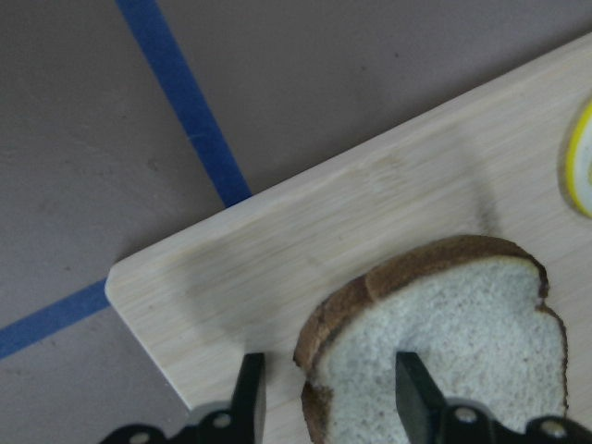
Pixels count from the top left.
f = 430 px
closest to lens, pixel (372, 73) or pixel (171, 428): Pixel (372, 73).
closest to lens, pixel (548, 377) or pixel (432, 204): Pixel (432, 204).
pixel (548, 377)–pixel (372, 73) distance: 136 mm.
